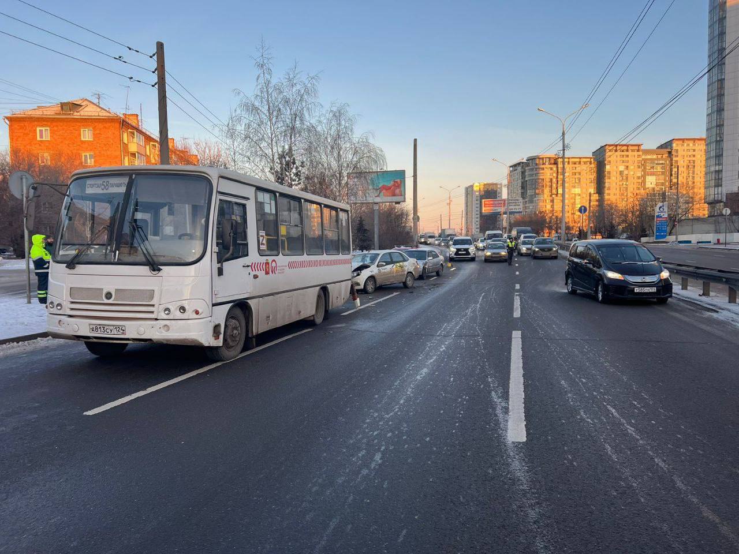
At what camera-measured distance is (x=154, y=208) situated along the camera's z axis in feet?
23.0

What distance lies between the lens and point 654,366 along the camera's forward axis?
718 centimetres

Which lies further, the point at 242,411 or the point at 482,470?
the point at 242,411

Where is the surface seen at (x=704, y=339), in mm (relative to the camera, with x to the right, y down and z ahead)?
(5603, 1049, 9086)

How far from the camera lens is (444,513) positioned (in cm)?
329

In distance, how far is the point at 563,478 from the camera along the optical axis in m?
3.76

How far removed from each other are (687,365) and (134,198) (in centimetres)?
758

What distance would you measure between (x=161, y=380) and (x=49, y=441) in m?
2.05

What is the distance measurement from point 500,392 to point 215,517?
11.8 ft

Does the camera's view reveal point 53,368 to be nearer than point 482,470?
No

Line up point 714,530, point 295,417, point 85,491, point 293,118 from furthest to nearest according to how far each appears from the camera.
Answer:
point 293,118
point 295,417
point 85,491
point 714,530

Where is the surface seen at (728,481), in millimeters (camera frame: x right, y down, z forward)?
(2423, 1380, 3658)

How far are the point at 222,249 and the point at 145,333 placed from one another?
4.77 feet

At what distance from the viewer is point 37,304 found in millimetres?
13680

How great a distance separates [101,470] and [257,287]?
4.55 m

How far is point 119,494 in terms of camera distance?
3.58 meters

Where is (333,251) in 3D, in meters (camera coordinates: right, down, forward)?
(-0.81, -0.57, 12.34)

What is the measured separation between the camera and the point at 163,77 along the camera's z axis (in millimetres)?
15305

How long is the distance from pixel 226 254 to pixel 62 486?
4067 millimetres

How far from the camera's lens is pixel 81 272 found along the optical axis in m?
6.93

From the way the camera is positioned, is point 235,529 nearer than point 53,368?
Yes

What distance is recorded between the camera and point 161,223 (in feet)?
22.9

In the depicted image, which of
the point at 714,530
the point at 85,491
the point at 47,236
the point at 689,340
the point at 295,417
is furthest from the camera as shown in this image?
the point at 47,236
